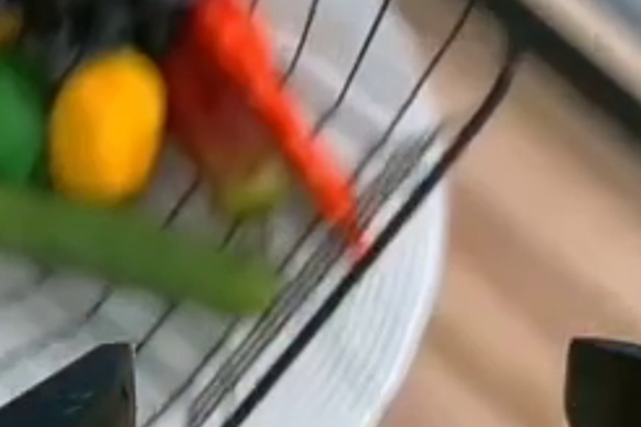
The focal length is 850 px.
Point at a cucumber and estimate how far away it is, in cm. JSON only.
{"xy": [100, 248], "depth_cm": 37.2}
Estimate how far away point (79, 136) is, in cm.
37.3
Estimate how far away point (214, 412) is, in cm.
40.3
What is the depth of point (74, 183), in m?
0.38
